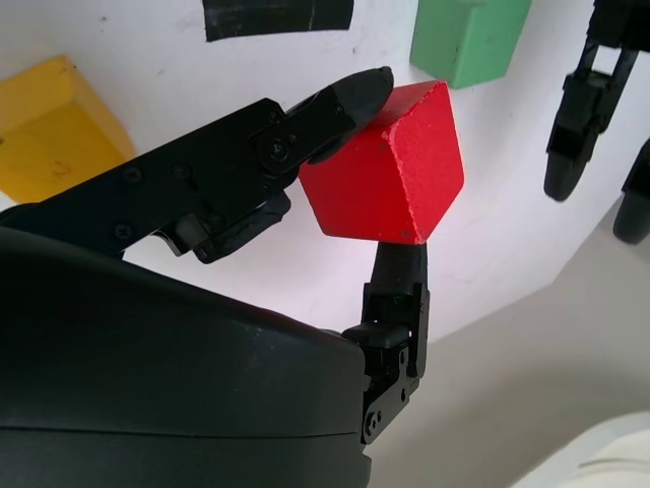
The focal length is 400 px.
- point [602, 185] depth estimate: 68.1 cm.
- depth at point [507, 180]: 47.7 cm.
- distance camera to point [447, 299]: 66.0 cm.
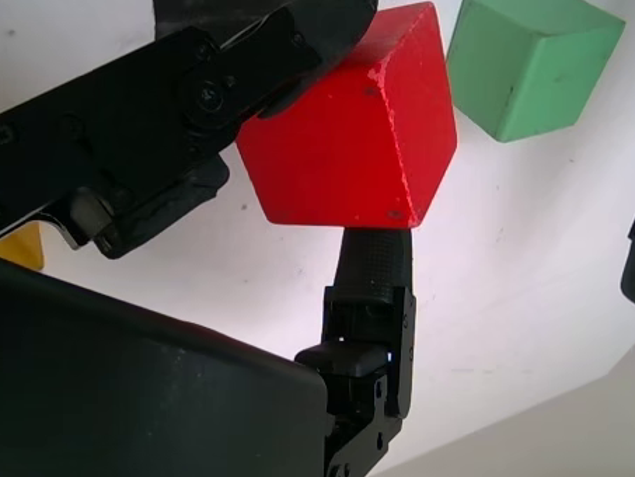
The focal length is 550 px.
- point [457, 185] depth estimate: 34.1 cm.
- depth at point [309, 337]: 36.9 cm.
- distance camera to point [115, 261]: 24.0 cm.
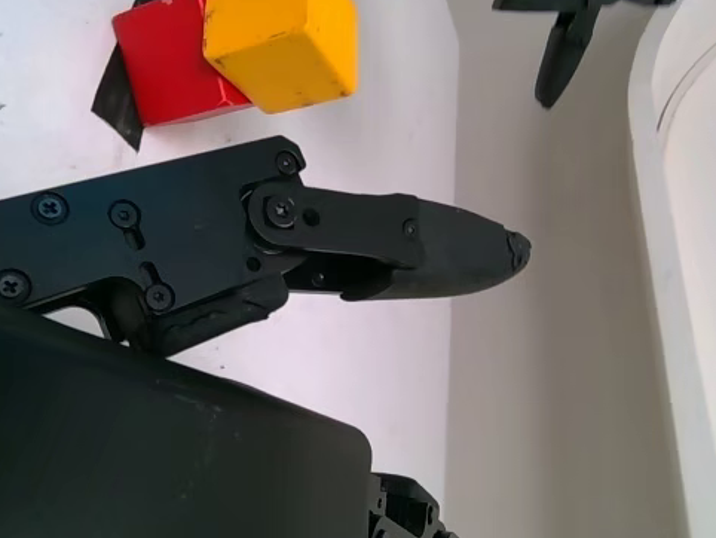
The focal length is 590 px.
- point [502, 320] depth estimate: 84.2 cm.
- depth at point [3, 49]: 20.4 cm.
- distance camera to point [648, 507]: 67.2 cm.
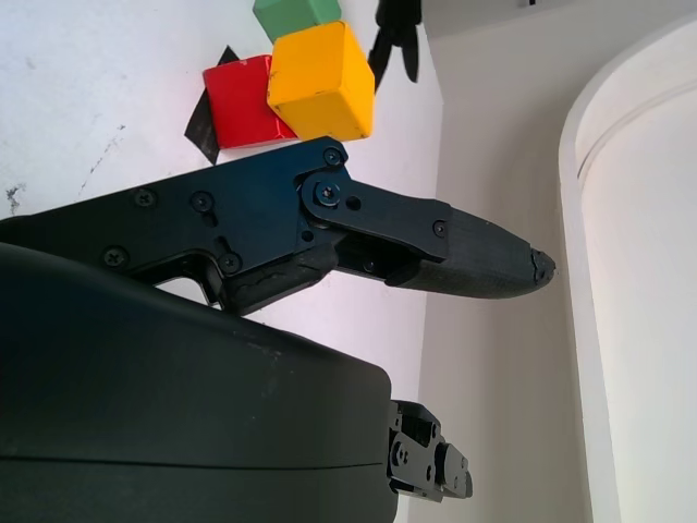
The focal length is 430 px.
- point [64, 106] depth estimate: 18.7 cm.
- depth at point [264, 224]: 8.4 cm.
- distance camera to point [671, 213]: 84.0 cm.
